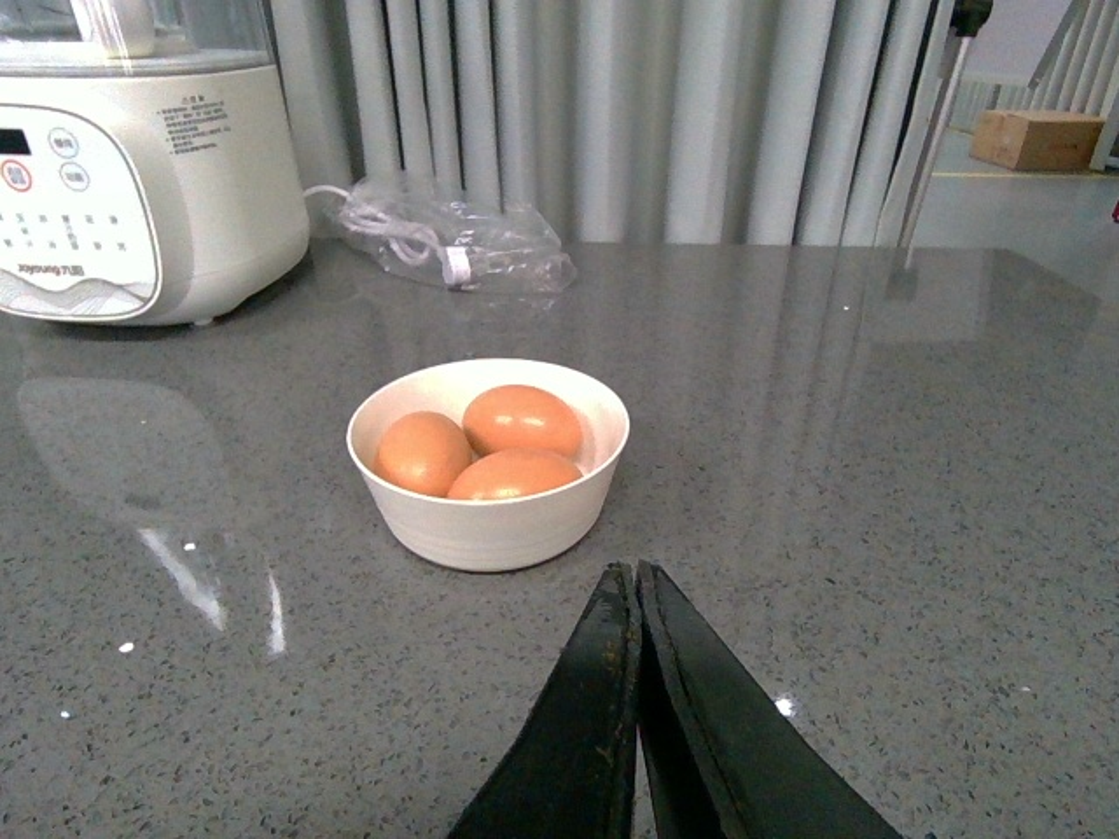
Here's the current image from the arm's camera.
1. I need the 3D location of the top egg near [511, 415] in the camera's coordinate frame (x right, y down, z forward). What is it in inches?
-0.9, -0.2, 12.5
